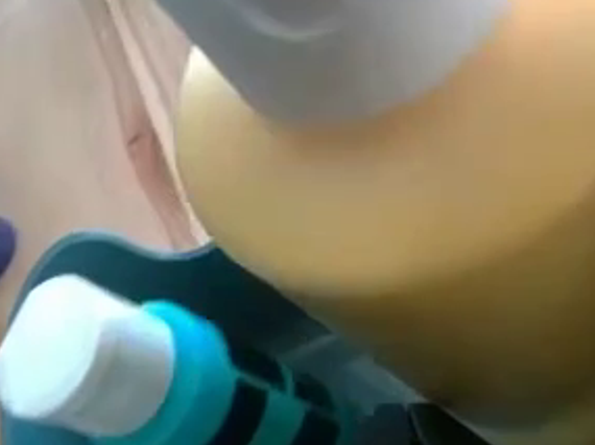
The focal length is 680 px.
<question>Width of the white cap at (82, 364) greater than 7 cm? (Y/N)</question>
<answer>N.</answer>
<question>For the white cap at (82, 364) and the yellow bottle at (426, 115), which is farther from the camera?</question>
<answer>The farther one is the white cap.</answer>
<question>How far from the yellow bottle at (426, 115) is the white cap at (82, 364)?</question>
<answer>Roughly 8.5 cm in a straight line.</answer>
